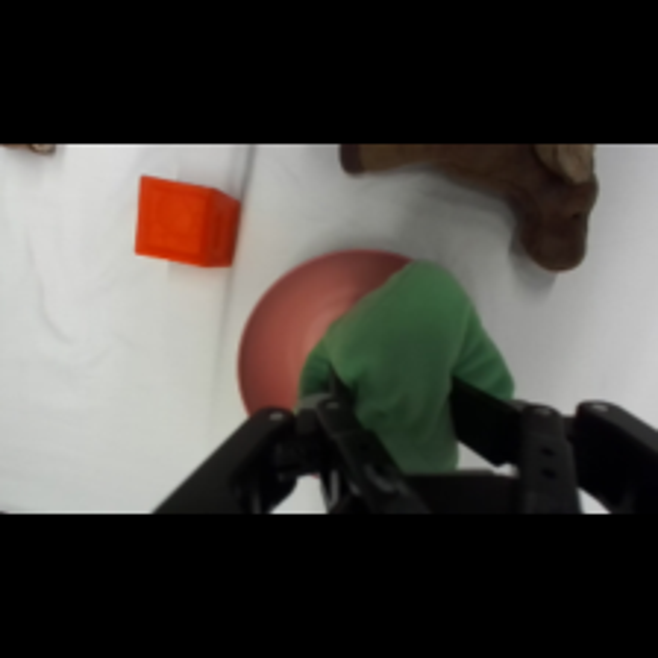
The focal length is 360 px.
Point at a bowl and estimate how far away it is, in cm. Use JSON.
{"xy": [286, 330], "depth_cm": 29.3}
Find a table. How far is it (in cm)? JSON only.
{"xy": [89, 383], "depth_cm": 33.8}
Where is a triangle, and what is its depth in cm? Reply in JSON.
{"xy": [412, 359], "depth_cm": 13.4}
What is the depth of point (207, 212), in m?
0.252
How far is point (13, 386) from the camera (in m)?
0.344
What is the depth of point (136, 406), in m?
0.339
